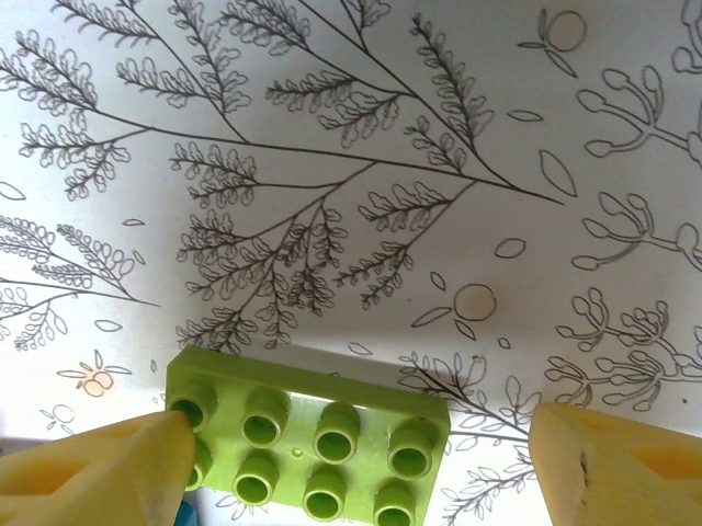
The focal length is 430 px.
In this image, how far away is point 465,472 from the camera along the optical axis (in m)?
0.105

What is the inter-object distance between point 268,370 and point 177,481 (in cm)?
2.9

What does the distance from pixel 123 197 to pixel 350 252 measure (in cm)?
5.2

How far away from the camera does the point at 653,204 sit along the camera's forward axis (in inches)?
3.32

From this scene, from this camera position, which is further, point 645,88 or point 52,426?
point 52,426

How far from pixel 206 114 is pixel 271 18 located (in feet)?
0.075

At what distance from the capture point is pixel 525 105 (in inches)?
3.21

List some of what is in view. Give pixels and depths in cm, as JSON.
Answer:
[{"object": "lime green brick", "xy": [313, 449], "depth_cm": 9.9}, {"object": "worktop", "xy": [329, 164], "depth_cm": 8.8}]

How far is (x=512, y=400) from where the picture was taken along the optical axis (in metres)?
0.098

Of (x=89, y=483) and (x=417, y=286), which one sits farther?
(x=417, y=286)

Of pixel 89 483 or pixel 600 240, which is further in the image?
pixel 600 240

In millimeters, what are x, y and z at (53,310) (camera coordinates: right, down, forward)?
(-73, 12, 103)

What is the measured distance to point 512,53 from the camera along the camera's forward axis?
0.079 metres

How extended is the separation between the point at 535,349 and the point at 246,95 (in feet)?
0.269

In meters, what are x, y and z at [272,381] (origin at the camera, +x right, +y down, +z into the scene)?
(-0.018, 0.027, 0.096)

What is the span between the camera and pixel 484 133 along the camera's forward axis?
8.4cm

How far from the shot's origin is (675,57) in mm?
77

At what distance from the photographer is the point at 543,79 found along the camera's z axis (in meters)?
0.080
